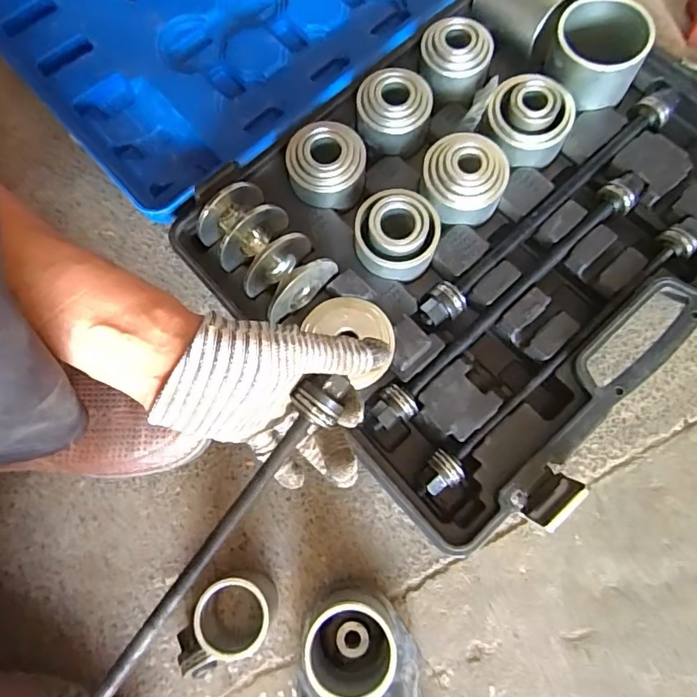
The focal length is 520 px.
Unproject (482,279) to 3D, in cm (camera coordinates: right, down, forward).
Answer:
(12.5, -6.4, 48.9)

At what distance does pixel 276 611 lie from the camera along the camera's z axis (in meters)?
0.450

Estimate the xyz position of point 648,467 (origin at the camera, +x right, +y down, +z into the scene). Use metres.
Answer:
(0.273, 0.108, 0.477)

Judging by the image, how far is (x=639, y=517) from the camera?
466 millimetres

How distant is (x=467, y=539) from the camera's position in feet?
1.388

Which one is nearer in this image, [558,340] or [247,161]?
[558,340]

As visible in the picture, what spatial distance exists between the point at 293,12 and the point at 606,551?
64.0 centimetres

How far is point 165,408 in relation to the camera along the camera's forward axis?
0.984ft

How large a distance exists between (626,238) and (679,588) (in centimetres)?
31.6

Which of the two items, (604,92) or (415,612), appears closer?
(415,612)

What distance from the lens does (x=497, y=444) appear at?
1.469 ft

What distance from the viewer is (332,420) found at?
34.5cm

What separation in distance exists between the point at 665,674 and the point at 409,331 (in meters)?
0.354

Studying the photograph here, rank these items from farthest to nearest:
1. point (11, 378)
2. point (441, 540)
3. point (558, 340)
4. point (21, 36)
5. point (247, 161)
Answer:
point (21, 36) → point (247, 161) → point (558, 340) → point (441, 540) → point (11, 378)

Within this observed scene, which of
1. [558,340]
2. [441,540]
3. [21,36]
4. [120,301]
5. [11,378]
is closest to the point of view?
[11,378]

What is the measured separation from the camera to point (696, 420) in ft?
1.595

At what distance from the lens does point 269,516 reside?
47.4cm

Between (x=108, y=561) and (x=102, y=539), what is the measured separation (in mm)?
21

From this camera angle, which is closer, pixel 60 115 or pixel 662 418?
pixel 662 418

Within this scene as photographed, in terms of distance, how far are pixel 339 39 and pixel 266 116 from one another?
5.17 inches

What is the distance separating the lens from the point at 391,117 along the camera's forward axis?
495mm

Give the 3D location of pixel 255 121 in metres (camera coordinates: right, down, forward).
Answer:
(-0.099, -0.241, 0.557)

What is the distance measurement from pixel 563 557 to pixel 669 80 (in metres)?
0.471
